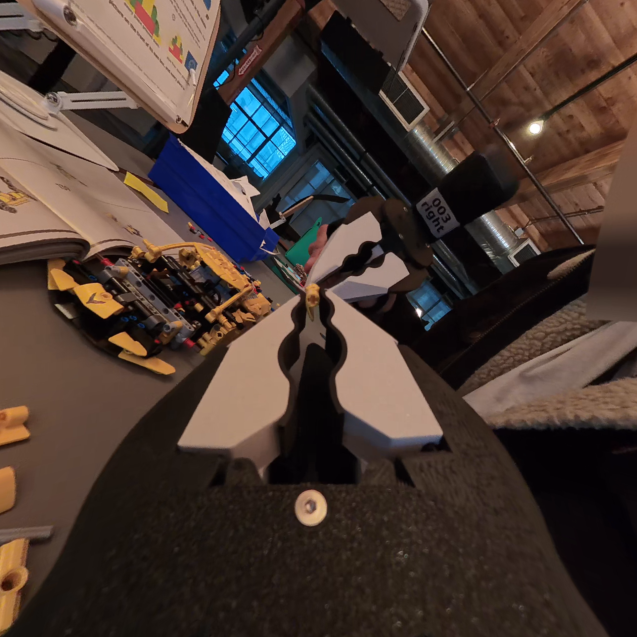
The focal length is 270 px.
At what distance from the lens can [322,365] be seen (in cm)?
48.4

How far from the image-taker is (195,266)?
32.1 centimetres

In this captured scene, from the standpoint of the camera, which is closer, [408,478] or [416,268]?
[408,478]

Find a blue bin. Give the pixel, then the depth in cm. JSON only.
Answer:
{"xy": [207, 203], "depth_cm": 59.7}

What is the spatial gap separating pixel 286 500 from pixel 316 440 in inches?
9.64

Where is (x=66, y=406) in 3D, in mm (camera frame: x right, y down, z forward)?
(-134, 47, 143)

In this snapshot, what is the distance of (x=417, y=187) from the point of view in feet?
16.454

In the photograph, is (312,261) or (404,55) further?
(404,55)

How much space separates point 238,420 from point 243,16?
700.2 centimetres

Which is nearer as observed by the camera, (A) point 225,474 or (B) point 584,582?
(A) point 225,474

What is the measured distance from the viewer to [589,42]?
2.092m

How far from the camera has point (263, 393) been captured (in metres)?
0.077

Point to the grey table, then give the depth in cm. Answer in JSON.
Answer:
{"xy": [57, 363], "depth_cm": 15.6}

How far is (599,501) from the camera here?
0.183m

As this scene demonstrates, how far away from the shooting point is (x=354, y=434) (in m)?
0.070

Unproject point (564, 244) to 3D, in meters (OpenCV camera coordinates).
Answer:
(3.395, -1.012, 3.746)

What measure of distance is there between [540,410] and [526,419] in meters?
0.014

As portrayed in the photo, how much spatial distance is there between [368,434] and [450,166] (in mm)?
4165

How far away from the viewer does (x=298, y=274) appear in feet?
4.547
